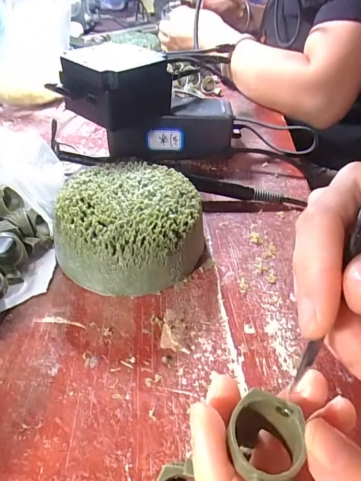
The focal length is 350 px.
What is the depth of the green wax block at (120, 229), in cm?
25.5
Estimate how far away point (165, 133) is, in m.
0.343
